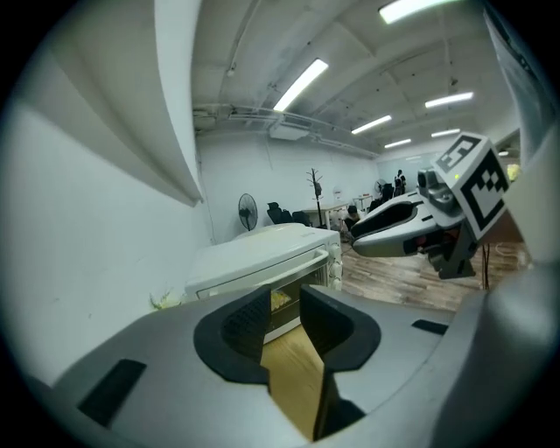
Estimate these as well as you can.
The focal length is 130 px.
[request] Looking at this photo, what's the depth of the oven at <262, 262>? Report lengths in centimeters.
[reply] 27.4 cm
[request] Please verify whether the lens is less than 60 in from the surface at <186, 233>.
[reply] yes
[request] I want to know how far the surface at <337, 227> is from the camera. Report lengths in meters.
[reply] 3.863 m
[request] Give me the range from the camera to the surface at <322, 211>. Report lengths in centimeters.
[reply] 316.8 cm
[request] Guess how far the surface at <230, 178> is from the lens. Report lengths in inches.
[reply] 112.6 in
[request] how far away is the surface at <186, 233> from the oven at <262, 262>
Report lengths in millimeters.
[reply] 1090 mm
